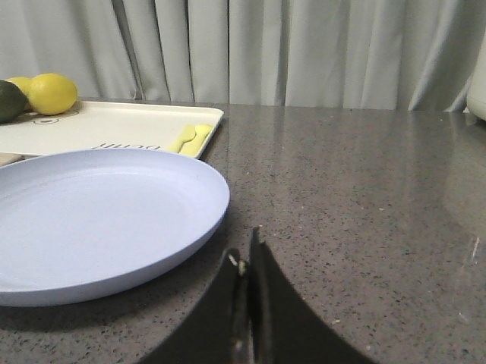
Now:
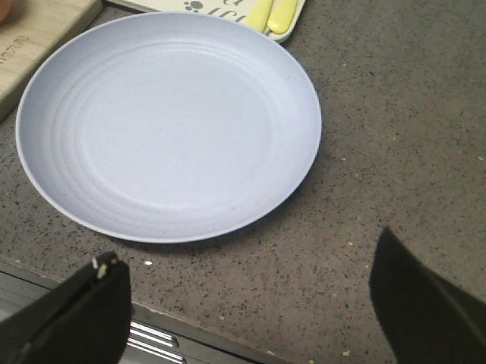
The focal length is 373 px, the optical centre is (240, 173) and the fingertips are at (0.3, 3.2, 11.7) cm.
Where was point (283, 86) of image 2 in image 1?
[194, 183]
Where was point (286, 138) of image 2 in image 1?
[202, 215]
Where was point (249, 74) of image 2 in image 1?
[164, 184]
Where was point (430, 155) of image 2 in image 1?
[337, 213]
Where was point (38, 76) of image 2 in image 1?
out of view
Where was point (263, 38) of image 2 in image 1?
[172, 155]
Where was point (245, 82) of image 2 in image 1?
[161, 189]
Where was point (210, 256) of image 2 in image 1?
[126, 322]
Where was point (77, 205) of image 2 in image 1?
out of view
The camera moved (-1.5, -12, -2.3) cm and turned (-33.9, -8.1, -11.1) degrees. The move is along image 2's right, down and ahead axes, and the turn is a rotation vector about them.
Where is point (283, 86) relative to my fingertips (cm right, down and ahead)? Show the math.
Match in image 1: (194, 183)
Lens distortion: small
With the camera's turn undone = (194, 183) rotated by (33.9, 8.1, 11.1) degrees = (268, -67)
Shift in y = -67 - 86 = -153 px
Pixels from centre = -67 - 173 = -240 px
Depth = (focal length * move down - pixels from centre * move ahead) / shift = (373 * (-12) - (-240) * (-2.3)) / (-153) = (-4476 - 552) / (-153) = -5028 / (-153) = 32.9 cm
Right of the camera = (x - centre x) * depth / focal length = (283 - 240) * 32.9 / 373 = 3.8 cm
Down from the camera = (y - centre y) * depth / focal length = (86 - 173) * 32.9 / 373 = -7.7 cm
From the fingertips = (right, down, depth) - fingertips = (3.8, -7.7, 32.9) - (0.3, 3.2, 11.7) = (3.5, -10.9, 21.2) cm
Is that point where the fingertips would close? no
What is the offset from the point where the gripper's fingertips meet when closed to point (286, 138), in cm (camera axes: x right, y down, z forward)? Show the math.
Match in image 1: (202, 215)
Lens distortion: small
With the camera's turn undone = (202, 215) rotated by (33.9, 8.1, 11.1) degrees = (270, -23)
Shift in y = -23 - 138 = -161 px
Pixels from centre = -23 - 173 = -196 px
Depth = (focal length * move down - pixels from centre * move ahead) / shift = (373 * (-12) - (-196) * (-2.3)) / (-161) = (-4476 - 450.8) / (-161) = -4926.8 / (-161) = 30.6 cm
Right of the camera = (x - centre x) * depth / focal length = (286 - 240) * 30.6 / 373 = 3.8 cm
Down from the camera = (y - centre y) * depth / focal length = (138 - 173) * 30.6 / 373 = -2.9 cm
From the fingertips = (right, down, depth) - fingertips = (3.8, -2.9, 30.6) - (0.3, 3.2, 11.7) = (3.5, -6.1, 18.9) cm
Is that point where the fingertips would close? no
